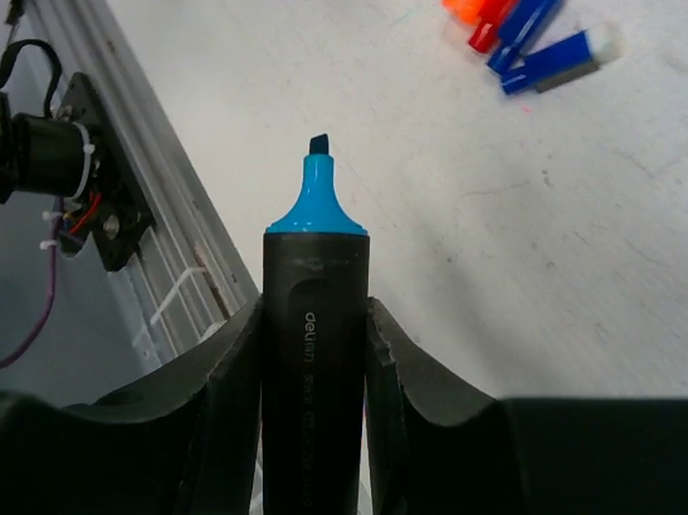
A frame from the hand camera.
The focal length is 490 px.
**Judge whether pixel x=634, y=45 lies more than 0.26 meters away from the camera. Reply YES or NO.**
NO.

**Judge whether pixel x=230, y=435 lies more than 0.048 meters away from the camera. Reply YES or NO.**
YES.

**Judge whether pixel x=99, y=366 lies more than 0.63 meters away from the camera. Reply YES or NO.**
NO.

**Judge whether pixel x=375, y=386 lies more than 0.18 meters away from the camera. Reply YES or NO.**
NO.

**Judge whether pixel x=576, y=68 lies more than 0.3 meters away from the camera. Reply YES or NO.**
NO.

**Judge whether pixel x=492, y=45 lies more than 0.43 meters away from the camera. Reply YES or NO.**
NO.

